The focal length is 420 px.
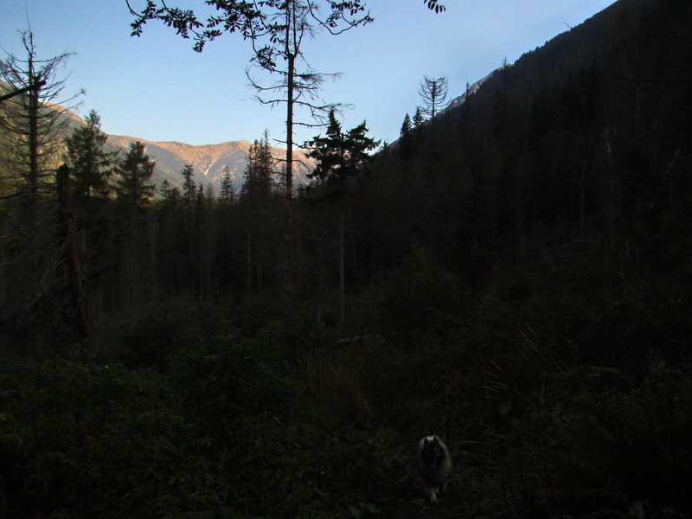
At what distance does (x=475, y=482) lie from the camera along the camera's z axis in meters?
4.50

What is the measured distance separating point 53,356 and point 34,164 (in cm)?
889

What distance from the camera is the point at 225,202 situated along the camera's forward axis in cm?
6168

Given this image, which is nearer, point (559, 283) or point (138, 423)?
point (138, 423)

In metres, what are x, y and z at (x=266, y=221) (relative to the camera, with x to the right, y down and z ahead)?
(-7.26, -3.54, 38.49)

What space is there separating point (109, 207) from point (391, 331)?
92.5 feet

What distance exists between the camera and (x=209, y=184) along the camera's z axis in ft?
244

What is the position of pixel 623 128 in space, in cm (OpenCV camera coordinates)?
(1698, -802, 2511)

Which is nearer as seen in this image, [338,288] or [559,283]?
[559,283]

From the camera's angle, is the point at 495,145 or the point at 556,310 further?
the point at 495,145

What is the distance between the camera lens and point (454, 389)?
717cm

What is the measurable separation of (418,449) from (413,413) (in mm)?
1922

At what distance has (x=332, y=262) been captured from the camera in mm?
34441

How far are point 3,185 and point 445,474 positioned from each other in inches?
635

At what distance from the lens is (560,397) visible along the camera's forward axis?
5.38m

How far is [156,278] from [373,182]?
24.7 meters

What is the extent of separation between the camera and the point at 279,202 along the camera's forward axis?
82.9 ft

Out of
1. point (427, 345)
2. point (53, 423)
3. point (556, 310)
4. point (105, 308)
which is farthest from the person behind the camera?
point (105, 308)

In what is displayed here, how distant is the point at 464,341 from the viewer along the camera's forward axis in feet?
27.8

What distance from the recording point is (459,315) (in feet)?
35.9

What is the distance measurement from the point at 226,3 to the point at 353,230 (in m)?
39.1

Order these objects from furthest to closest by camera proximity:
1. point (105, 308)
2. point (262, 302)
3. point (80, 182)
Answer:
point (105, 308), point (262, 302), point (80, 182)

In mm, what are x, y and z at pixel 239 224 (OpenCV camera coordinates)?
(-12835, -4216, 50469)
